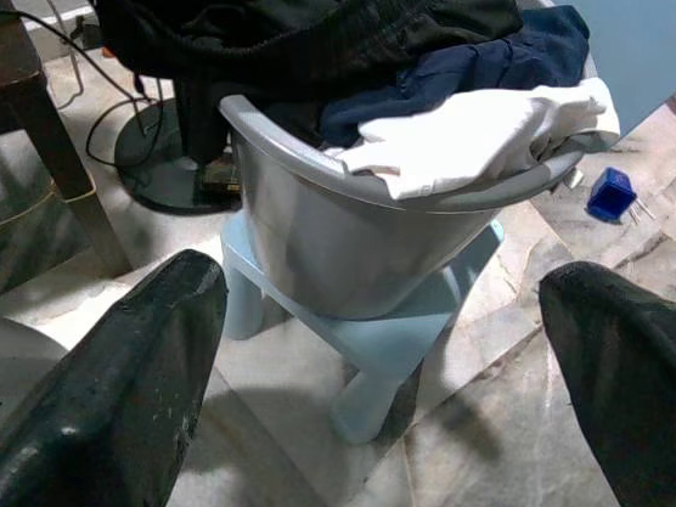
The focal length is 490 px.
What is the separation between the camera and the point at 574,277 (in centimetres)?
9.1

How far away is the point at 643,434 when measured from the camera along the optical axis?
6.9cm

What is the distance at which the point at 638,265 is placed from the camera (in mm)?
987

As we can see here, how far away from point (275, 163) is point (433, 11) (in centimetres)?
14.7

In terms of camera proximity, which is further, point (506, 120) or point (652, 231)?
point (652, 231)

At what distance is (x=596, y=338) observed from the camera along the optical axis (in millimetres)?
81

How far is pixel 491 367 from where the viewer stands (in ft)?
2.80

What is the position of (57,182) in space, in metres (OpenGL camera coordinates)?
(-0.367, 0.092, -0.639)

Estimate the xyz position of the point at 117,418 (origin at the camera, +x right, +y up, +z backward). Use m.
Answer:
(-0.026, -0.020, -0.058)

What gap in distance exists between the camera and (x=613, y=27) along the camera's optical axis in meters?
0.44

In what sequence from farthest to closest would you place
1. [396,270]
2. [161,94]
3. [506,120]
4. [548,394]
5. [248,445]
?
[161,94], [548,394], [248,445], [396,270], [506,120]

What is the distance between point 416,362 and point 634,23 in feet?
1.32

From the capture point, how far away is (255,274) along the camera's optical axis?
598 mm

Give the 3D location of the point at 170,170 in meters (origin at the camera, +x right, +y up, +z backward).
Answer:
(-0.322, 0.158, -0.940)

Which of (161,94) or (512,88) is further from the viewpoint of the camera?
(161,94)

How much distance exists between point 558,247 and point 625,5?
633 millimetres

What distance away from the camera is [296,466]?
743 millimetres

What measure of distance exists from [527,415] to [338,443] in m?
0.33

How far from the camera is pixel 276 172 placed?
0.33 m

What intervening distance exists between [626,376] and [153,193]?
0.93 metres

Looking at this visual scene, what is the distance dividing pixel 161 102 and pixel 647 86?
875mm

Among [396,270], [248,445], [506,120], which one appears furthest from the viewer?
[248,445]

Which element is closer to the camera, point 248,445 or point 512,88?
point 512,88
